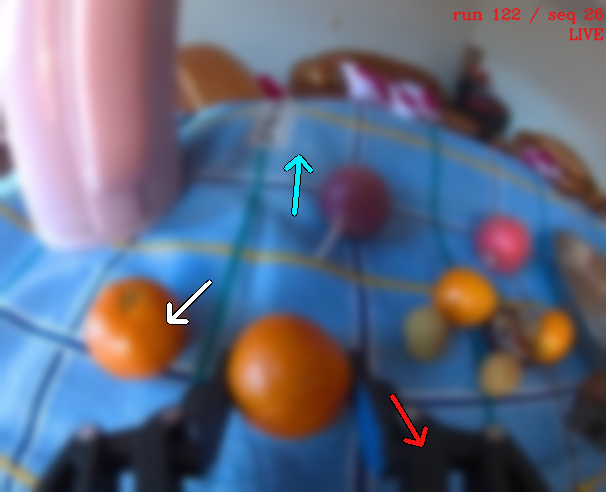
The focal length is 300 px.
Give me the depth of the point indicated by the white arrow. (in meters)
The point indicated by the white arrow appears at a camera distance of 0.109 m.
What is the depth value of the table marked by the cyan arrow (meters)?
The distance from the camera to the table marked by the cyan arrow is 0.235 m.
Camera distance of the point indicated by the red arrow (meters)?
The distance from the camera to the point indicated by the red arrow comes out to 0.060 m.
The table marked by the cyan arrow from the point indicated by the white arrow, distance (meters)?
distance from the table marked by the cyan arrow to the point indicated by the white arrow is roughly 0.171 m
